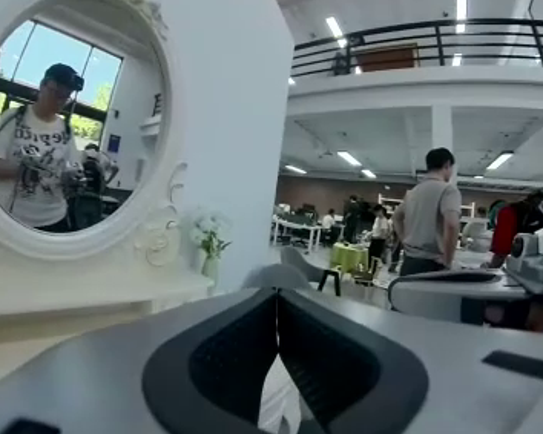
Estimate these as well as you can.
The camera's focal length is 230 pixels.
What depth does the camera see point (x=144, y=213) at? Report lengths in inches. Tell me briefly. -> Maybe 22.5 inches.
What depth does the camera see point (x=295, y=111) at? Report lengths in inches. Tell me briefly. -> Maybe 121.1 inches.
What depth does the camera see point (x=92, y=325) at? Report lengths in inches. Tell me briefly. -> Maybe 17.7 inches.
